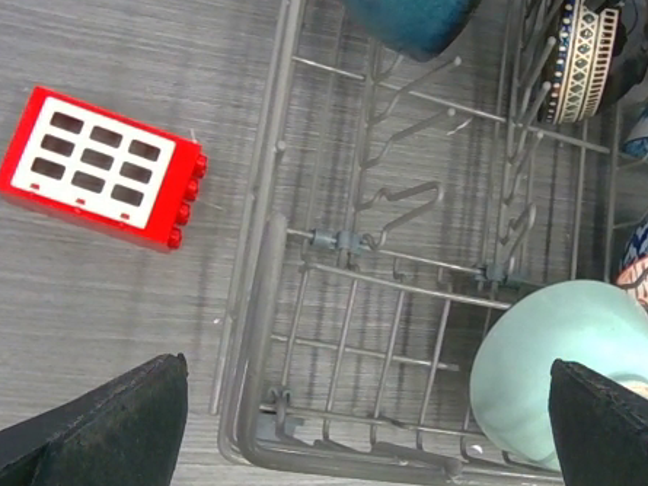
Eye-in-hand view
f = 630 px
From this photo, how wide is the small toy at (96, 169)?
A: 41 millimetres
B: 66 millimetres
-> B
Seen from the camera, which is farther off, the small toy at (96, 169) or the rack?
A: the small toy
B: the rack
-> B
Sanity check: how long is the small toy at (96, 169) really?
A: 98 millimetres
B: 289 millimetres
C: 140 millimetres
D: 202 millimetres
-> A
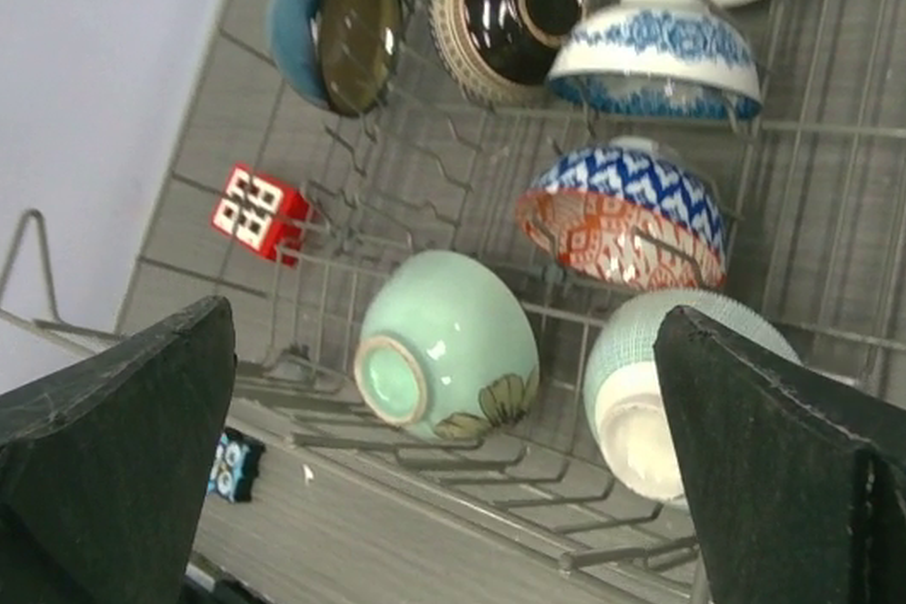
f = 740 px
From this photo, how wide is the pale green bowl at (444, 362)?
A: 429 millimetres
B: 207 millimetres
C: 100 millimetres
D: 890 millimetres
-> C
